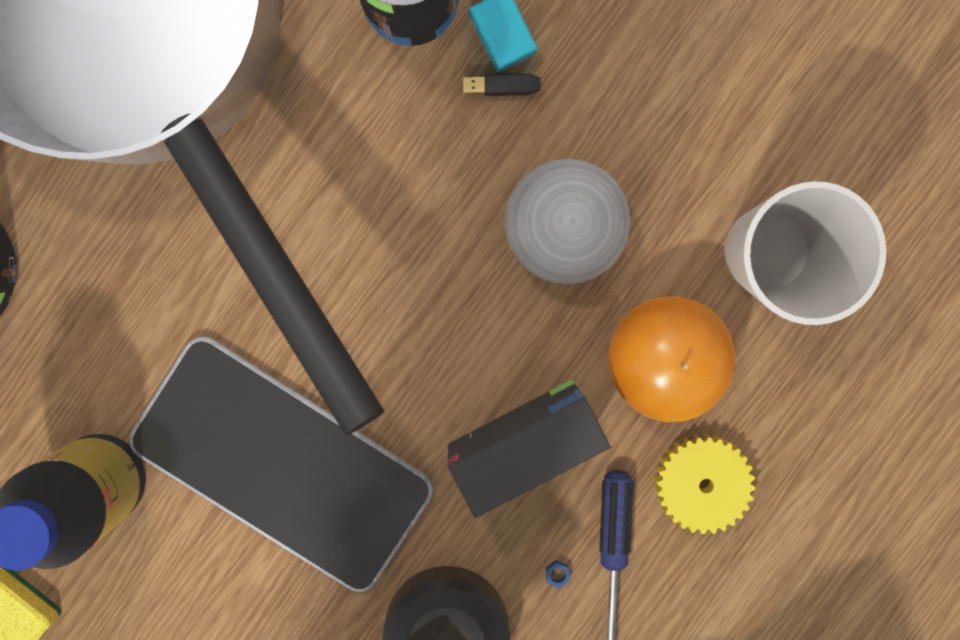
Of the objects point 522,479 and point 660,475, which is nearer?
point 522,479

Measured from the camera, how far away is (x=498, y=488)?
63.9 centimetres

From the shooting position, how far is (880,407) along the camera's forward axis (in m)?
0.715

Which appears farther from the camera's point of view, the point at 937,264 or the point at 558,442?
the point at 937,264

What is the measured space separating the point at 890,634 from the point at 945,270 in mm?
212

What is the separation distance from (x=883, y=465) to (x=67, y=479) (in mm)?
445

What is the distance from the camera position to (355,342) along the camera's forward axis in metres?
0.706

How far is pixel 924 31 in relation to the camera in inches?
27.58

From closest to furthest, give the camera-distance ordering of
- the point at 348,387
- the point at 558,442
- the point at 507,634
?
the point at 348,387
the point at 558,442
the point at 507,634

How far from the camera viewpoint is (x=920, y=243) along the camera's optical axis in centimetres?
70.9

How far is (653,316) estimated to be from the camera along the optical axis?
0.658 m

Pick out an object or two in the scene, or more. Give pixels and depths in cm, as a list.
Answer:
- screwdriver (615,533): 70.0 cm
- phone (280,464): 70.1 cm

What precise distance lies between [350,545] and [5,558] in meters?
0.197

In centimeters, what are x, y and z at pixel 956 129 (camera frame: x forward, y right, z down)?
(70.5, 26.8, -10.7)

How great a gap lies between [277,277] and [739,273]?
9.34 inches

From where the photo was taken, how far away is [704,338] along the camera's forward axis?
651 mm

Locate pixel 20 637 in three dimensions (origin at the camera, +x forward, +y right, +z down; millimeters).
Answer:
(688, -252, 174)

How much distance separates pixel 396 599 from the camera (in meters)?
0.693
